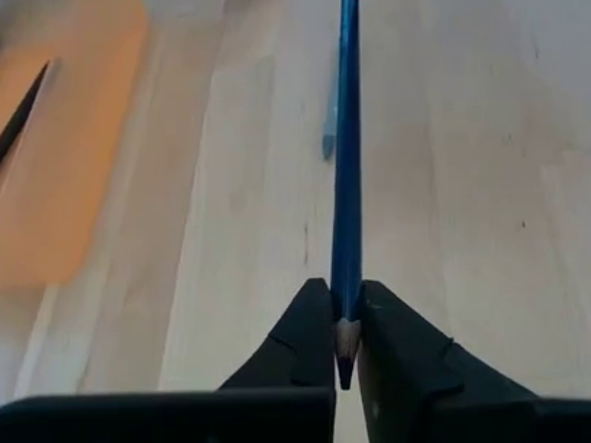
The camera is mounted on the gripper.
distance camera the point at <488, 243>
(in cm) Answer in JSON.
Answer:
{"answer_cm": 20.8}
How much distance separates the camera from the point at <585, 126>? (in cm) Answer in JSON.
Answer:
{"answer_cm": 21.7}
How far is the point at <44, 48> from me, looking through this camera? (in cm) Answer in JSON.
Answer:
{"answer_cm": 42.0}
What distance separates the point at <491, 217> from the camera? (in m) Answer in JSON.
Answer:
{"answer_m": 0.213}
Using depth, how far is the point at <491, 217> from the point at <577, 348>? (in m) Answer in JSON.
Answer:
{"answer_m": 0.065}
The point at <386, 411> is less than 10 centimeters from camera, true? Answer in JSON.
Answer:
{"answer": true}
